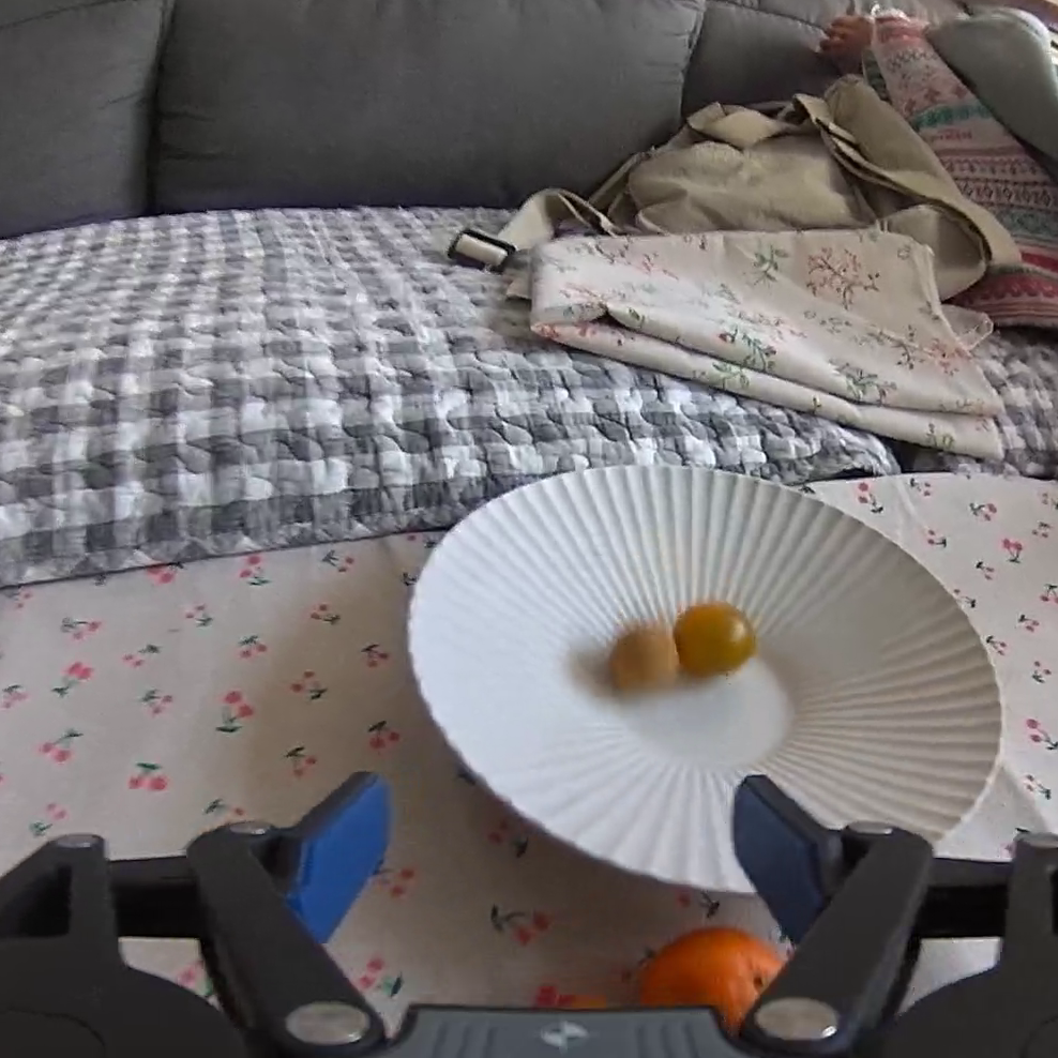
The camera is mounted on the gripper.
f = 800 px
**To tow the yellow-green fruit at column 713, row 639 closer to the centre of the photo, which side of it should the rope be tied to, right or left? Format: JSON**
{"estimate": "left"}

**A hand reaching in from which edge of the photo is less likely to knock the yellow-green fruit at column 713, row 639, left or right? Format: JSON**
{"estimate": "left"}

**Panning which way, left or right, would be sensible if you want the ribbed white plate at column 881, row 619 centred in the shot? Format: JSON**
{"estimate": "right"}

**Does reaching the smaller tan fruit at column 644, row 656 with the camera take a longer move than reaching the orange at column 705, row 972? Format: JSON**
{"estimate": "yes"}

